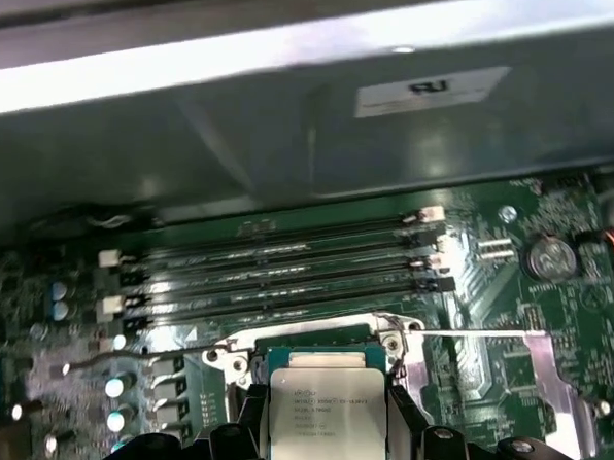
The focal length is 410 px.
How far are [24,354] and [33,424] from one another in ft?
0.107

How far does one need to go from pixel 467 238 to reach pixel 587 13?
0.508ft

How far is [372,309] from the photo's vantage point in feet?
0.616

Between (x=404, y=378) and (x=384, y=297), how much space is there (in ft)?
0.118

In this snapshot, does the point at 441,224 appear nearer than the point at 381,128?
No

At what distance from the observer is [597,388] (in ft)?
0.605

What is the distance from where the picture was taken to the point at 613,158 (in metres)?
0.189

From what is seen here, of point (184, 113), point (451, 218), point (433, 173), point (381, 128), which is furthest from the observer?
point (451, 218)

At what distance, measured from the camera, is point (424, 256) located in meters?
0.180

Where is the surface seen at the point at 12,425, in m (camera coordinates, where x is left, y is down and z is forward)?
(0.131, 0.087, 0.176)

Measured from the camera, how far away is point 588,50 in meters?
0.078

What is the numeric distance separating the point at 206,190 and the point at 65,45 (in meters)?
0.110

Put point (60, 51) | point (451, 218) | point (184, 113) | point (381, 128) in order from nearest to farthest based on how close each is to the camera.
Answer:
point (60, 51) < point (184, 113) < point (381, 128) < point (451, 218)

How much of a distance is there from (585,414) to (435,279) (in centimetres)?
6.8

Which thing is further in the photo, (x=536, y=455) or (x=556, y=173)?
(x=556, y=173)

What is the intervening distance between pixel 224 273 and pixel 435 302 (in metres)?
0.099

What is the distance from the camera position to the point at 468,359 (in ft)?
0.610

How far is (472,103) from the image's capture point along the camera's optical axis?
0.098m

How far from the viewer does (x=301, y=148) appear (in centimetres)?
11.6

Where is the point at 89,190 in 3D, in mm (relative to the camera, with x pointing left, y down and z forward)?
(73, -13, 135)

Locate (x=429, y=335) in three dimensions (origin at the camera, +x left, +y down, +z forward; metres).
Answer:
(-0.056, 0.049, 0.187)

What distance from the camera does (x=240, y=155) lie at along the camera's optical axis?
0.116 m
